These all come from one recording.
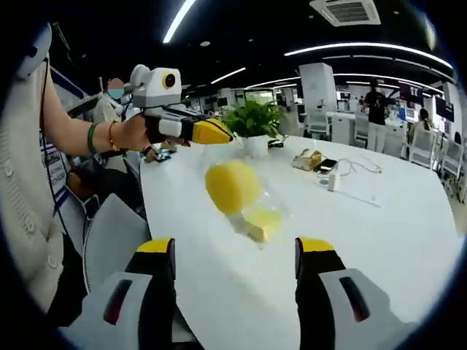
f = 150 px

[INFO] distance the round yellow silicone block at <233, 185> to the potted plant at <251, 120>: 23.4 in
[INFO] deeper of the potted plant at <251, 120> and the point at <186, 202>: The potted plant at <251, 120>
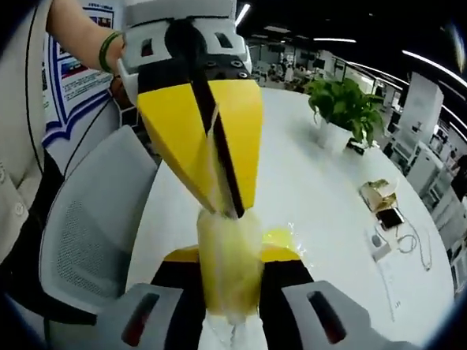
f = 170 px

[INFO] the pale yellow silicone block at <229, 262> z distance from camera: 2.9 in
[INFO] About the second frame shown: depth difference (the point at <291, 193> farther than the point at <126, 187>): 3.3 in
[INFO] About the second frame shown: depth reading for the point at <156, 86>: 2.4 in
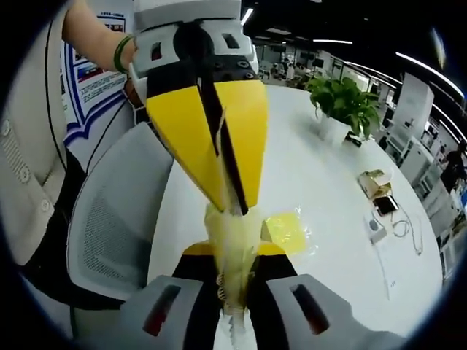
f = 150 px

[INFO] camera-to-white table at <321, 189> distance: 16.2 in
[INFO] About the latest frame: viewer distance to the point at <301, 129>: 27.4 in
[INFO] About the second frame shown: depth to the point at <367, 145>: 27.2 in
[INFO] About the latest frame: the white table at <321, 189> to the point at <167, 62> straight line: 18.6 in
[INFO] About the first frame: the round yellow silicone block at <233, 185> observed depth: 8.1 in
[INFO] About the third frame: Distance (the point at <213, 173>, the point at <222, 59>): 2.5 in
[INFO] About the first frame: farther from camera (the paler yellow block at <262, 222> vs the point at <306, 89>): The point at <306, 89>
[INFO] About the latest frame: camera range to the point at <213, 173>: 2.8 in
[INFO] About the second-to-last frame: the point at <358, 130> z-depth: 18.1 in
